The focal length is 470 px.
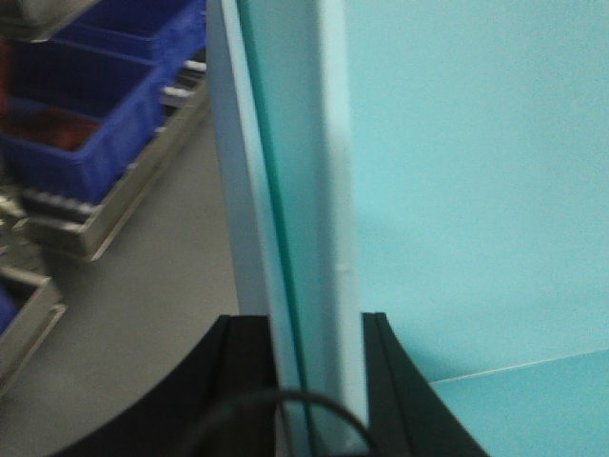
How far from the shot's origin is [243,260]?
0.13 m

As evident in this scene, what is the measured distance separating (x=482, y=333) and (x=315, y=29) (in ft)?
0.65

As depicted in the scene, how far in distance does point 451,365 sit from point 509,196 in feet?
0.29

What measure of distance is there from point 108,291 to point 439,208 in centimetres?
101.4

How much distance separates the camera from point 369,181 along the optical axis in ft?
0.68

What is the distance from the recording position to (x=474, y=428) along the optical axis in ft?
0.73

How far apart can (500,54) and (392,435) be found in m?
0.17

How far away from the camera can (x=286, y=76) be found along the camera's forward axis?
9.5 centimetres

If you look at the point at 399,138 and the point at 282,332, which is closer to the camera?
the point at 282,332

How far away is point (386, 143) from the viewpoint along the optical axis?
19.9 cm

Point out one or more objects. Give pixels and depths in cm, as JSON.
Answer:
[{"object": "turquoise wall", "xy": [458, 189], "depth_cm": 20.7}]

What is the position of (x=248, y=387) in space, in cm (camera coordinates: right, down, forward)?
(-0.8, 3.1, 8.2)

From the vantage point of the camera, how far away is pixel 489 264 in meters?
0.22

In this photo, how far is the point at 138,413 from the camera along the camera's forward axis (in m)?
0.07

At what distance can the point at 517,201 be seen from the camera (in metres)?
0.21

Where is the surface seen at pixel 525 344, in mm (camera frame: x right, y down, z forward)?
(113, 66, 230)

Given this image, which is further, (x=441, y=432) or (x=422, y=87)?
(x=422, y=87)
